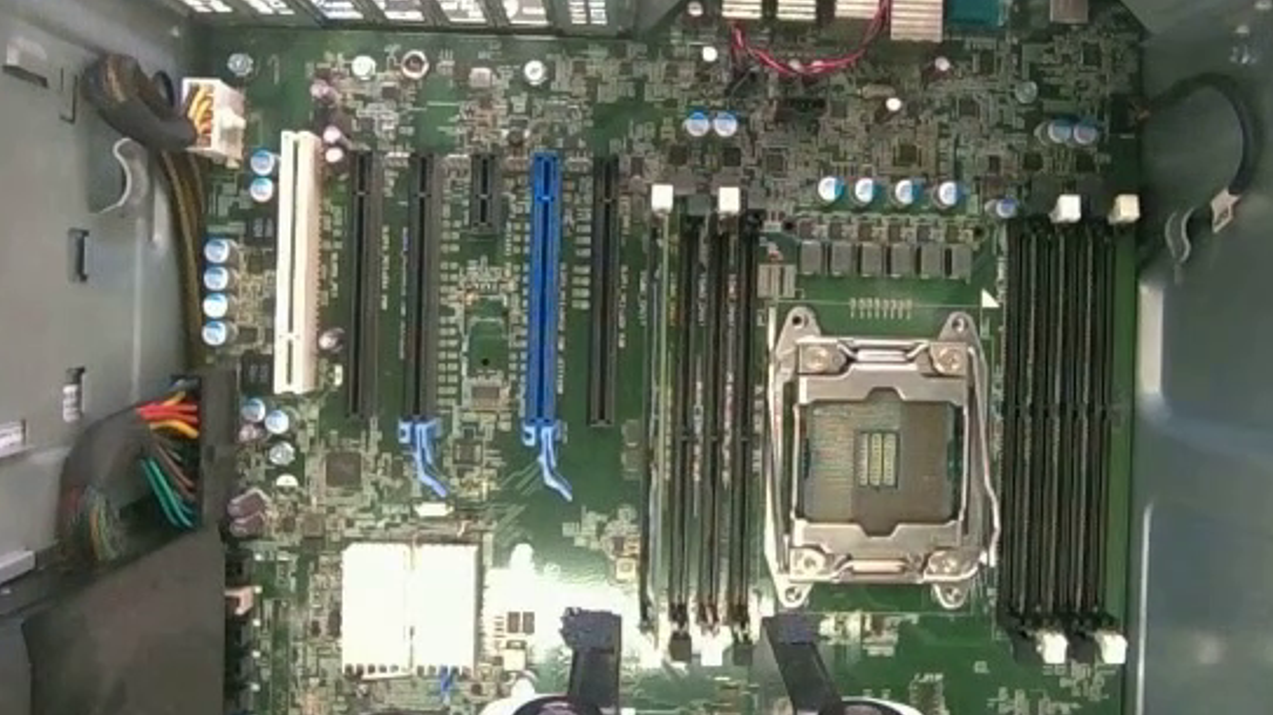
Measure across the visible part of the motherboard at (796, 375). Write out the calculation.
True size ≈ 31.2 cm
Endpoints: (241, 389), (1132, 367)
Apparent size = √((1132 - 241)² + (389 - 367)²) = 891 px
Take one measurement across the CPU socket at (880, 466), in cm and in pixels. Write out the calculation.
True size ≈ 8.5 cm
Endpoints: (880, 338), (880, 582)
Apparent size = 582 - 338 = 244 px
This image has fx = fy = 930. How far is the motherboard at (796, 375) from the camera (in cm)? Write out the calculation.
Depth = focal length × true size / apparent size = 930 × 31.2 / 891 = 32.6 cm
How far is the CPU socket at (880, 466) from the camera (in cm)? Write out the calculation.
Depth = focal length × true size / apparent size = 930 × 8.5 / 244 = 32.4 cm
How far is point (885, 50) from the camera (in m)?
0.315
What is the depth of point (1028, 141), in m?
0.327
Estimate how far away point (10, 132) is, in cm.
22.7
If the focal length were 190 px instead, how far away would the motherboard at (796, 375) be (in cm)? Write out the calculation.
Depth = focal length × true size / apparent size = 190 × 31.2 / 891 = 6.7 cm
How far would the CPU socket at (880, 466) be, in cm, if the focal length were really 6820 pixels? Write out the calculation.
Depth = focal length × true size / apparent size = 6820 × 8.5 / 244 = 237.6 cm
